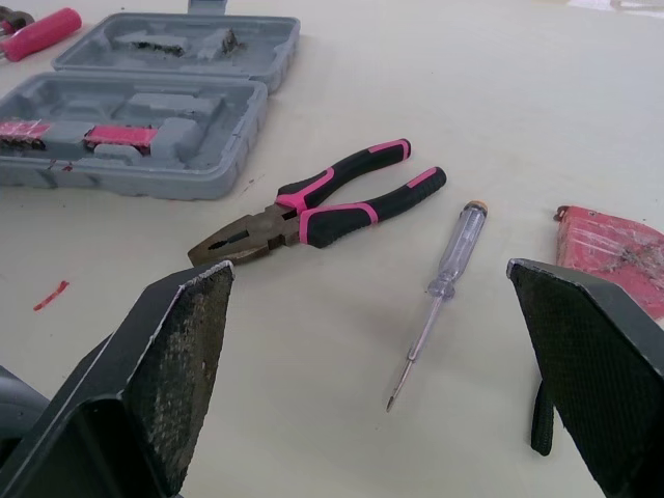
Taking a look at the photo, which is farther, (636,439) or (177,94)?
(177,94)

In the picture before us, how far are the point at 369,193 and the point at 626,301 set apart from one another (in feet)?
0.621

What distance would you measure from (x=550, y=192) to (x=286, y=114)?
19.3cm

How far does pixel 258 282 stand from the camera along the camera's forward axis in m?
0.212

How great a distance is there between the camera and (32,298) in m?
0.207

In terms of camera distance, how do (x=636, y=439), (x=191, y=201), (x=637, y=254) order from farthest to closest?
(x=191, y=201) > (x=637, y=254) > (x=636, y=439)

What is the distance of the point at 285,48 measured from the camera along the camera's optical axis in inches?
13.98

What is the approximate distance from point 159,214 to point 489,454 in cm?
21.4

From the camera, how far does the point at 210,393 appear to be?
0.084m

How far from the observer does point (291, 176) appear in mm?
265

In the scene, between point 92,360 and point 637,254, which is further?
point 637,254

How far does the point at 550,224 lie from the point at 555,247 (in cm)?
1.8

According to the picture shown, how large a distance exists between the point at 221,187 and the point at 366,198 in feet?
0.296

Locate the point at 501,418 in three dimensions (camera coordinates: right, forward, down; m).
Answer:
(0.069, 0.163, 0.067)

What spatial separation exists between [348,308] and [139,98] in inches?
9.35

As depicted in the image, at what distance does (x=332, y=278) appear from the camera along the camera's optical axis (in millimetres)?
212

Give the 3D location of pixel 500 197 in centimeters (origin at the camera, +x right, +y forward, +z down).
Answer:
(10.3, 24.7, -3.3)

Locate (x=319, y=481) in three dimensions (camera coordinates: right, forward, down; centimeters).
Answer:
(-0.5, 15.1, 8.5)

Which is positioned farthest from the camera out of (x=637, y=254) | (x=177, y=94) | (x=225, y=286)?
(x=177, y=94)

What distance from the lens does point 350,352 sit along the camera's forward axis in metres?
0.186

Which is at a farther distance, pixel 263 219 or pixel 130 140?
pixel 130 140

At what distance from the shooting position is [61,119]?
0.994ft

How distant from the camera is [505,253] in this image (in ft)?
0.714
